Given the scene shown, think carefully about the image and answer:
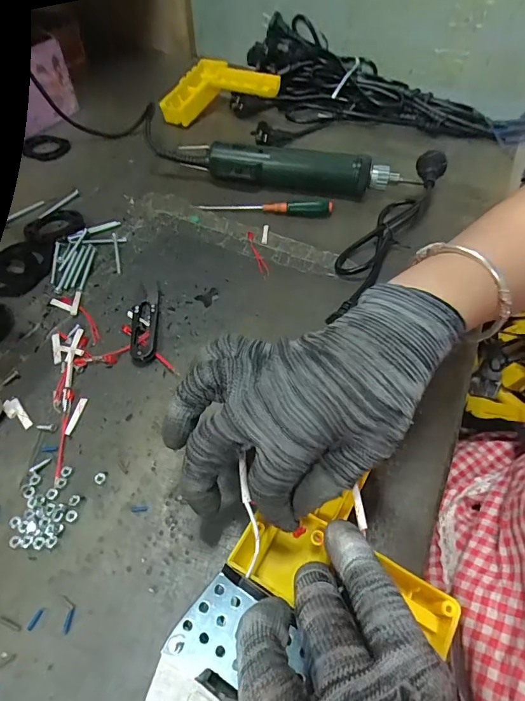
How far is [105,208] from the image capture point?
1.505 feet

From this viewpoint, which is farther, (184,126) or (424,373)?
(184,126)

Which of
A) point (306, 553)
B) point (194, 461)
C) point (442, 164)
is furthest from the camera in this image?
point (442, 164)

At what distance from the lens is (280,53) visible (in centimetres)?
64.2

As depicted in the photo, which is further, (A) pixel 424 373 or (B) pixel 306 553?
(B) pixel 306 553

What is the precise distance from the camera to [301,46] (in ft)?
2.103

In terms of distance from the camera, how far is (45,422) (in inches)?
11.61

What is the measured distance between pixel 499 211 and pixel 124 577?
0.333 meters

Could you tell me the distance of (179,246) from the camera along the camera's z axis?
0.419 metres

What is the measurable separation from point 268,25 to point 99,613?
766 mm

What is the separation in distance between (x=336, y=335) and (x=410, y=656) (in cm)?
14.0

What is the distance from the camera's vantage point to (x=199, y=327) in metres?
0.355

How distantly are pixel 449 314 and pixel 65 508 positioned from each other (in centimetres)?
25.8

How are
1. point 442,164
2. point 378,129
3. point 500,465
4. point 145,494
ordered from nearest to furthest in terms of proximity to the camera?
1. point 145,494
2. point 500,465
3. point 442,164
4. point 378,129

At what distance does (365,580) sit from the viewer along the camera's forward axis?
0.178m

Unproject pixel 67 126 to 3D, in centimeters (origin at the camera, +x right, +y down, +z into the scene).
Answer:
(-25.9, -29.6, 53.6)

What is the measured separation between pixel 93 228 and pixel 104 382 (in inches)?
7.64

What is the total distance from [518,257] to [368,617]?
0.759 feet

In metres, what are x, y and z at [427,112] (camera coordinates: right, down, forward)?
(0.238, -0.344, 0.585)

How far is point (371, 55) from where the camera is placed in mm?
627

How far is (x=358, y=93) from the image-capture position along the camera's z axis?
60.1cm

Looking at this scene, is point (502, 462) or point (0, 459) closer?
point (0, 459)

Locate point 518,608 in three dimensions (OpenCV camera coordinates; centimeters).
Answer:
(14.3, 14.4, 22.6)
